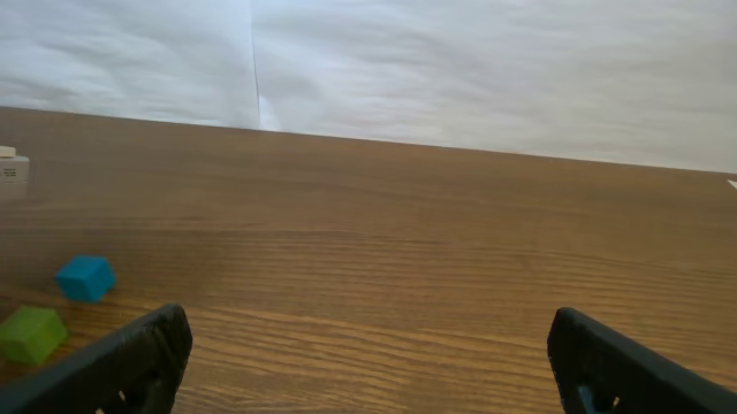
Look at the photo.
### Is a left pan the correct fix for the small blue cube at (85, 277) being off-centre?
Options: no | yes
yes

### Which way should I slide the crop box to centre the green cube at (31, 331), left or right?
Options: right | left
left

